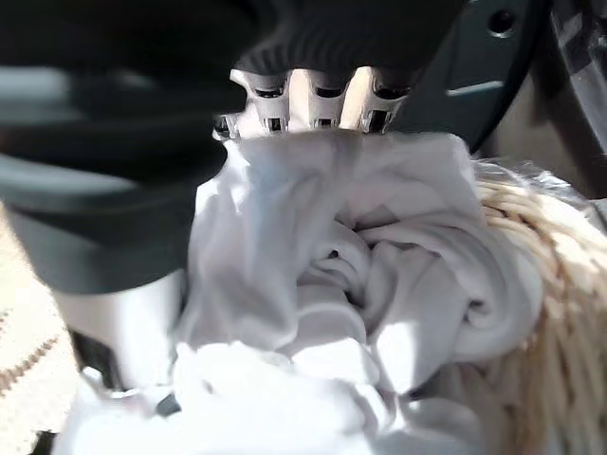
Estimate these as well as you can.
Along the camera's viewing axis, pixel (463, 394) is ten centimetres out.
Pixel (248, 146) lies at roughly nine centimetres from the camera.
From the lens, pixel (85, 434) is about nine centimetres away.
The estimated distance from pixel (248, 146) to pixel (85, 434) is ten centimetres.
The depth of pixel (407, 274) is ten centimetres.
